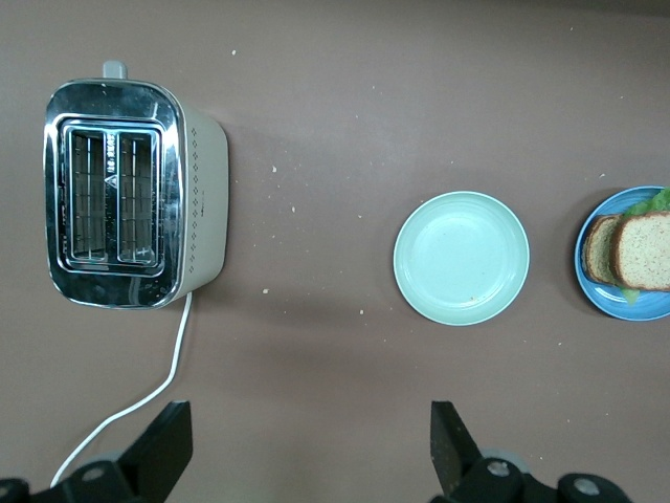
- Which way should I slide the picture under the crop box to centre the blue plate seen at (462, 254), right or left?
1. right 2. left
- 2
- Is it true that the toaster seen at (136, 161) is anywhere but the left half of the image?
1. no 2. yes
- 1
